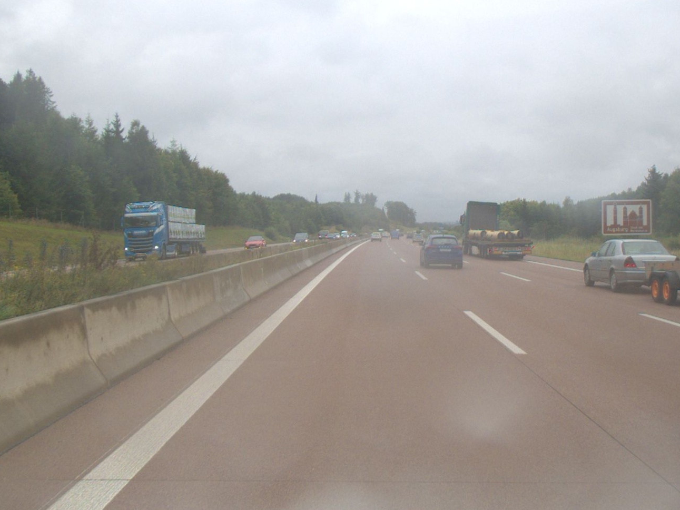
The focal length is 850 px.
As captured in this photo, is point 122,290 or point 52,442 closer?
point 52,442

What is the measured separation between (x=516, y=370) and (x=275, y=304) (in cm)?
947

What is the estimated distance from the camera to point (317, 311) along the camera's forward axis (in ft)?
55.4

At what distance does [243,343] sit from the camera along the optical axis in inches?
473

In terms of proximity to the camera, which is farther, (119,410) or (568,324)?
(568,324)

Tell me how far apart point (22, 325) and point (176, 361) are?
341cm

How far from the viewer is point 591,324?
14.6 meters

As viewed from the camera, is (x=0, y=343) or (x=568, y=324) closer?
(x=0, y=343)

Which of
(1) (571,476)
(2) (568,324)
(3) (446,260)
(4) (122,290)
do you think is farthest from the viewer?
(3) (446,260)

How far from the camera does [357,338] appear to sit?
502 inches

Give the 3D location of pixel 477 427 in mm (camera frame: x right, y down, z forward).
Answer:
(1101, 1311, 6782)

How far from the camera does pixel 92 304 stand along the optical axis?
342 inches

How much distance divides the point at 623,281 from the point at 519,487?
18633 mm

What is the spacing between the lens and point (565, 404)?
776cm

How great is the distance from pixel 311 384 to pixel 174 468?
3.25 m

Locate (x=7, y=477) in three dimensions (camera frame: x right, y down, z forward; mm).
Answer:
(-2084, 1327, 5482)

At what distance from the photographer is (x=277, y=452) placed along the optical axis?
6091mm

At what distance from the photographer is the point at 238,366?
9.91m

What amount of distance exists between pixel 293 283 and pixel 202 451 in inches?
788

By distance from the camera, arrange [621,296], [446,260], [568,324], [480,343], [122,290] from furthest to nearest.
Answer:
[446,260]
[621,296]
[568,324]
[480,343]
[122,290]

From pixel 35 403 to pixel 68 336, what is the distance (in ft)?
3.84

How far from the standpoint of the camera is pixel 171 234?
63.7 meters

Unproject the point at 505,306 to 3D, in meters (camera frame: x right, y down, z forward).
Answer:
(3.56, 1.06, 18.16)
